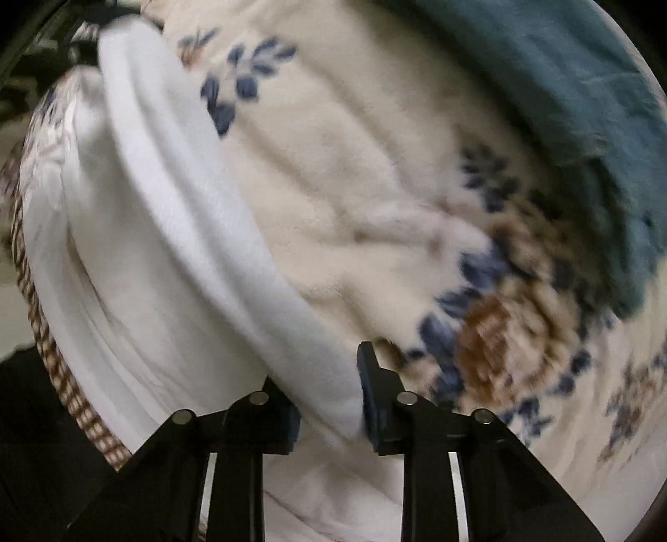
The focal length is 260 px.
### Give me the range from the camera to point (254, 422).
approximately 0.067 m

